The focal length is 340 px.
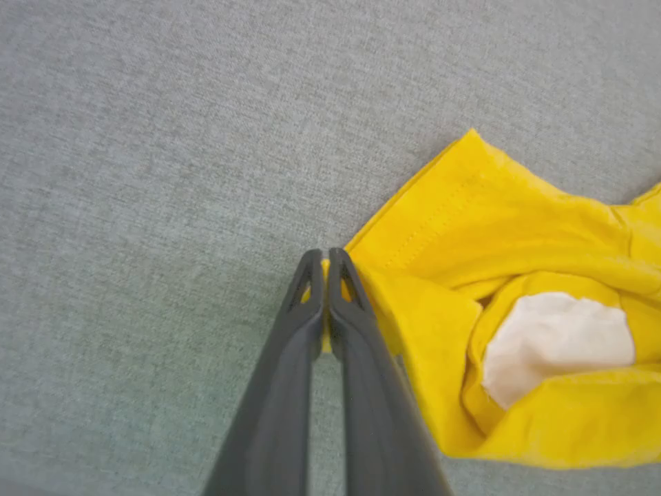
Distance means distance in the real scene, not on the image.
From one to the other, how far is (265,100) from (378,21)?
66 mm

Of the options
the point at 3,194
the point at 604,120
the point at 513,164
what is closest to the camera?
the point at 3,194

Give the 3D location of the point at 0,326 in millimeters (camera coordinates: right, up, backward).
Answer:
(-107, -26, -101)

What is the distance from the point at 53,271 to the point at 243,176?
71mm

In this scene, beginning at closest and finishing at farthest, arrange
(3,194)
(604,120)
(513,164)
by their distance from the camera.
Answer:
(3,194) → (513,164) → (604,120)

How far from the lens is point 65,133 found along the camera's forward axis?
10.8 centimetres

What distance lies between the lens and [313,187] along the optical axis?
0.13 m

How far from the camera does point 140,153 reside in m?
0.11

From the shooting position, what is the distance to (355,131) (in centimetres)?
13.4

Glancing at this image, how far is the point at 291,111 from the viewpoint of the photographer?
129mm

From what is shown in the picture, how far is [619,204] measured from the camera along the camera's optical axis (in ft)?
0.51

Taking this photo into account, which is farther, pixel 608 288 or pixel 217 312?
pixel 608 288

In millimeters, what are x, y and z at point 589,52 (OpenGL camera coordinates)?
(133, 100, -169)

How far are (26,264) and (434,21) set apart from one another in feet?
0.62

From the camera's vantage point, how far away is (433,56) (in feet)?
0.49

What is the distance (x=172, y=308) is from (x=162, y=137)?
61 millimetres

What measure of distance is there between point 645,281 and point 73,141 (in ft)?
0.72

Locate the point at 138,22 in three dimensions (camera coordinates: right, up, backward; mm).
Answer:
(-73, 86, -118)

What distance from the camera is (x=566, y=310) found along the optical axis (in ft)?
0.44

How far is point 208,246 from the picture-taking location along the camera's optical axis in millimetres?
117

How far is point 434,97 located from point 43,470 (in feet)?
0.67

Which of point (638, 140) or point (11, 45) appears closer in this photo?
point (11, 45)

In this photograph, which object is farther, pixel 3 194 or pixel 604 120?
pixel 604 120
